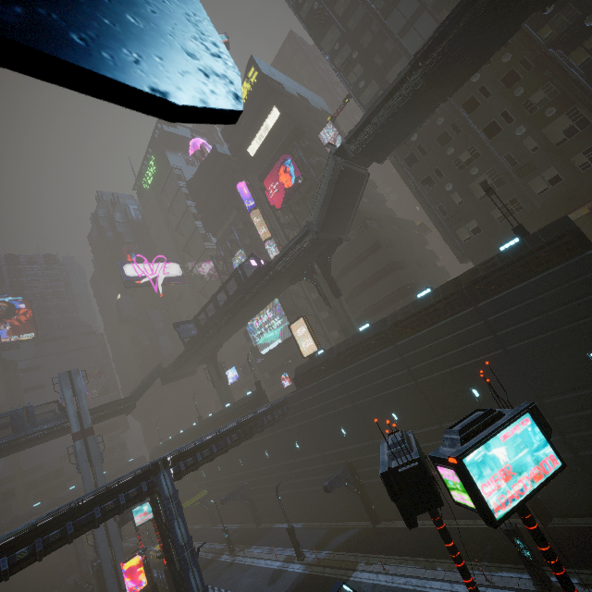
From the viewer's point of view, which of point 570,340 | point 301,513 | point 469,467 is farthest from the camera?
point 301,513

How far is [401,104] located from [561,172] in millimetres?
12948

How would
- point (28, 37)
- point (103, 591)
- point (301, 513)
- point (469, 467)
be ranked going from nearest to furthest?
point (28, 37) < point (469, 467) < point (301, 513) < point (103, 591)

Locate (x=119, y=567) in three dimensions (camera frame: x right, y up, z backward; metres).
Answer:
(-19.87, -30.61, -33.38)

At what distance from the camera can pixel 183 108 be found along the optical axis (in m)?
0.67

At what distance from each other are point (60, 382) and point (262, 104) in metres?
47.1

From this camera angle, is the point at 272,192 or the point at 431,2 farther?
the point at 272,192

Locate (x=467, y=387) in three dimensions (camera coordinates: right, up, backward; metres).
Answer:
(10.87, -5.77, -18.75)

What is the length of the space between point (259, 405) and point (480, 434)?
30.4m

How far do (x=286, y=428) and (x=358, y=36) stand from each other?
142 ft

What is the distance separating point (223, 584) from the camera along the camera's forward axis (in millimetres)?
26266

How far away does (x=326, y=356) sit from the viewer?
88.1 feet

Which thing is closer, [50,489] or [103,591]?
[103,591]

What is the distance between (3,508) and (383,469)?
360 feet

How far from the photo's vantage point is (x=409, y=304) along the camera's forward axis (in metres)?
21.5

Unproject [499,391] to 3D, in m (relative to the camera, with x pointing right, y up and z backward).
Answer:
(12.09, -5.70, -17.62)

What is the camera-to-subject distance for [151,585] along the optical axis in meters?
26.7

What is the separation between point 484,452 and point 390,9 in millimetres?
38384

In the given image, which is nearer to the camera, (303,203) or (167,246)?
(303,203)

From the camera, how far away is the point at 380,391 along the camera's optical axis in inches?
895

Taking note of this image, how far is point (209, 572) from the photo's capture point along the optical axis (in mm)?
29766

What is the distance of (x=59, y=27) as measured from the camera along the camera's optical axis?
54cm

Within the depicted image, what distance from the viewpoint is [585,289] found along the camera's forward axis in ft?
47.6
